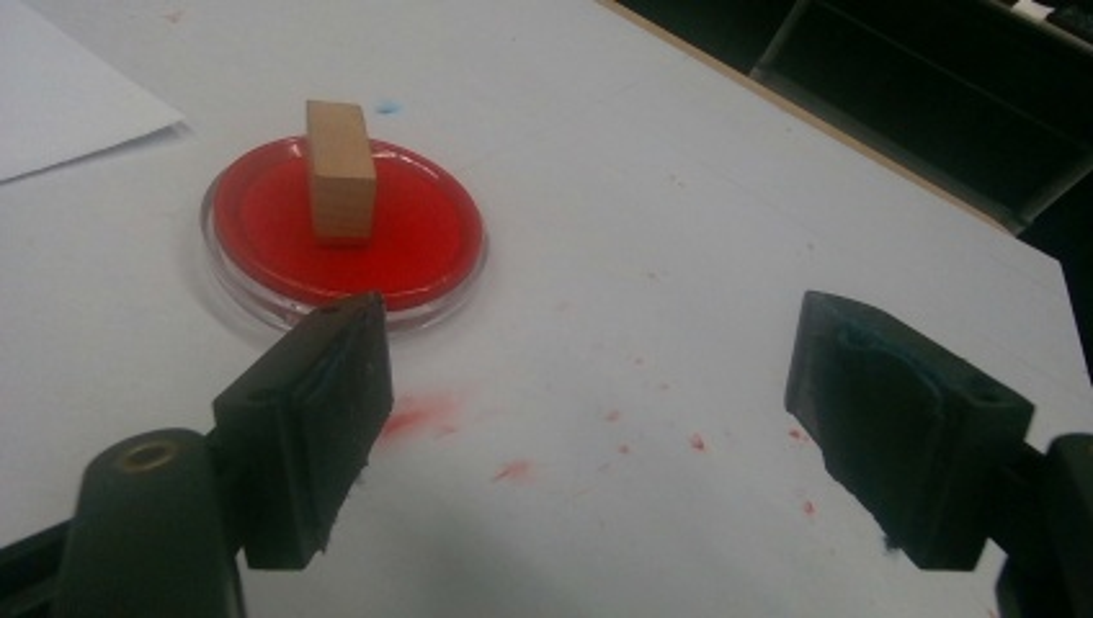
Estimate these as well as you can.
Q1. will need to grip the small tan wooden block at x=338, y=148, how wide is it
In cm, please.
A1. Approx. 1.6 cm

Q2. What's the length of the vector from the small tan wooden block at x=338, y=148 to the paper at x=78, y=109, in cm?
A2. Approx. 10.1 cm

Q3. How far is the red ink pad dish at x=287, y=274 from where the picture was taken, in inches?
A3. Approx. 5.5 in

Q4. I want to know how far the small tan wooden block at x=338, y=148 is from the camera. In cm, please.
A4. Approx. 14.5 cm

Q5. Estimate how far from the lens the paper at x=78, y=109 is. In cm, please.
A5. Approx. 17.5 cm

